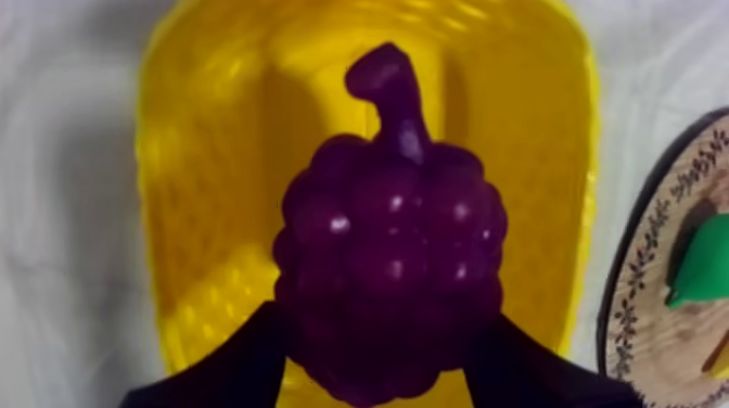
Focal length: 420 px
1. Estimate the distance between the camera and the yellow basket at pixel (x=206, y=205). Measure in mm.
202 millimeters
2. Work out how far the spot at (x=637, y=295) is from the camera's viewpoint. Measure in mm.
284 millimeters
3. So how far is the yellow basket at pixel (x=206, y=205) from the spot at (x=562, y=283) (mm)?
182 millimeters
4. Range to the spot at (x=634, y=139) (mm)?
267 millimeters
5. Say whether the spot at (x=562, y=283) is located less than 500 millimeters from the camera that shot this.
Yes
